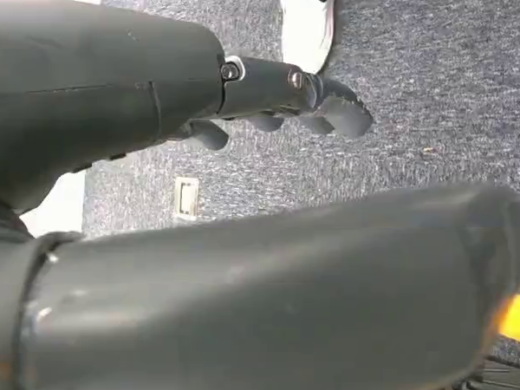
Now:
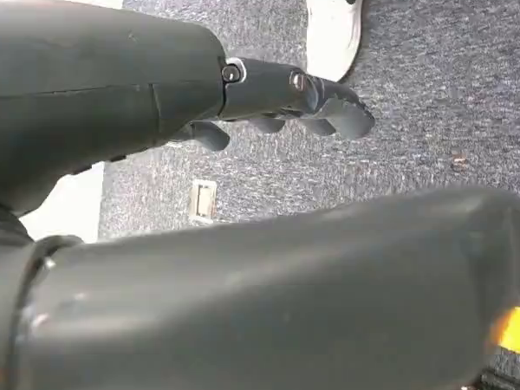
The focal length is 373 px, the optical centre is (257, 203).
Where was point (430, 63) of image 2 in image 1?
[399, 58]
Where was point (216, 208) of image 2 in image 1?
[198, 205]
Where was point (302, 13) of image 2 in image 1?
[277, 11]
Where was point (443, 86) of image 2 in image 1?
[411, 79]
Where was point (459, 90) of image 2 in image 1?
[426, 83]
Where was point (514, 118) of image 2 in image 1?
[476, 108]
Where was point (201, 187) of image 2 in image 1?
[184, 185]
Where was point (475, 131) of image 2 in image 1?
[441, 121]
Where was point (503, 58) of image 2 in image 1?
[465, 52]
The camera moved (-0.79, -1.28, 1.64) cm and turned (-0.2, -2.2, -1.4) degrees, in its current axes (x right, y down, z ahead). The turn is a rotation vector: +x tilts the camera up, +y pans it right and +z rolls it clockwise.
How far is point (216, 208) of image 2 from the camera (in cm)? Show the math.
Same point in image 1: (198, 205)
Lens distortion: small
Without the rotation = (198, 205) rotated by (0.2, 2.2, 1.4) degrees = (213, 202)
Shift in y = 202 − 208 = -6 px, too small to triangulate
Depth ≈ 78.7 cm
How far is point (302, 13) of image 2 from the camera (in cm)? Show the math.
Same point in image 1: (277, 11)
Lens distortion: small
Without the rotation = (277, 11) rotated by (0.2, 2.2, 1.4) degrees = (296, 9)
Shift in x = 296 − 302 = -6 px, too small to triangulate
Depth ≈ 64.2 cm
